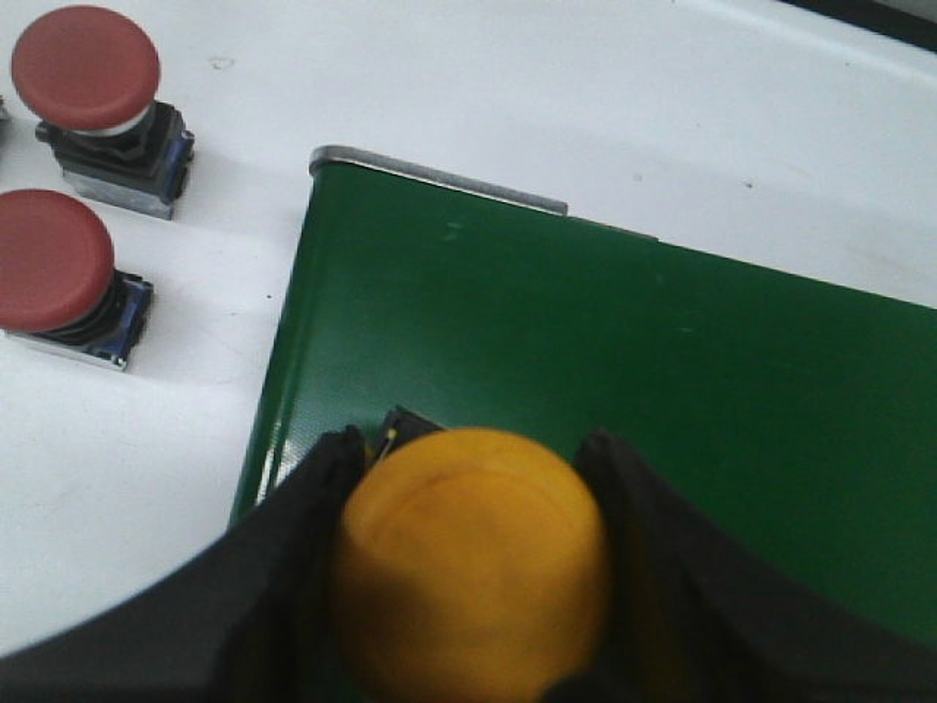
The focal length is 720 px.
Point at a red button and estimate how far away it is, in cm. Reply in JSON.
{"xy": [56, 249], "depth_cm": 18.7}
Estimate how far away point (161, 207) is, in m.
0.26
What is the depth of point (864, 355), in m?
0.24
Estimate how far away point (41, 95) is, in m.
0.20
